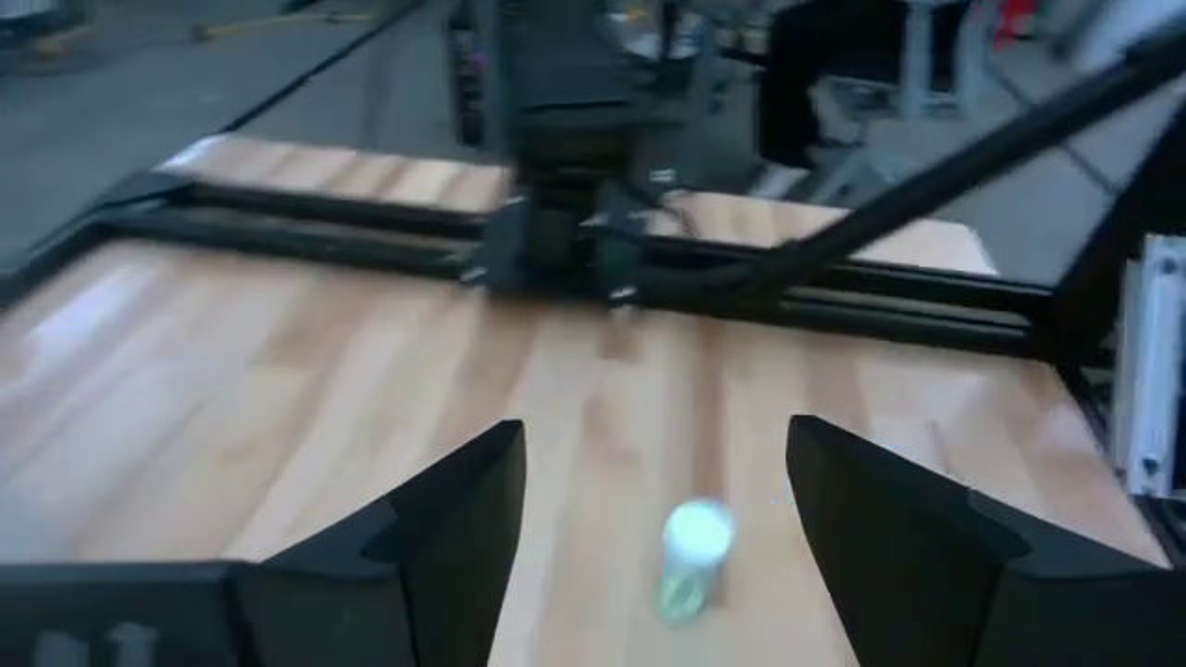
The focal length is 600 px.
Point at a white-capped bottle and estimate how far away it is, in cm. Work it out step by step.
Pixel: (692, 554)
Opposite edges: (664, 559), (723, 565)
Apparent size = sqrt((723 - 664)^2 + (565 - 559)^2) = 59 px
True size: about 2.5 cm
Distance from the camera = focal length * true size / apparent size = 600 * 2.5 / 59 = 25.4 cm
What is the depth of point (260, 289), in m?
0.44
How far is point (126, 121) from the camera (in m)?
2.60
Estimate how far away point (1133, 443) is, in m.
0.35
